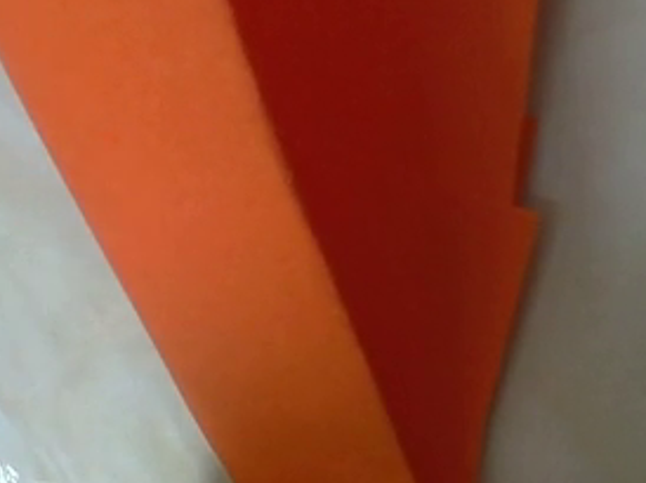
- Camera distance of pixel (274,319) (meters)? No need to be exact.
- Somewhere near 0.08 meters.
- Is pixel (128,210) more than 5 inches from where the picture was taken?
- No.
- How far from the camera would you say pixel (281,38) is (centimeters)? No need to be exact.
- Pixel (281,38) sits about 7 centimeters away.
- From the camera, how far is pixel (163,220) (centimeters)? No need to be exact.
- Around 8 centimeters.
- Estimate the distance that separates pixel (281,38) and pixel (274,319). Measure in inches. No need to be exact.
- About 1 inch.
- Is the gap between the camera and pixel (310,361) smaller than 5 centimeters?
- No.
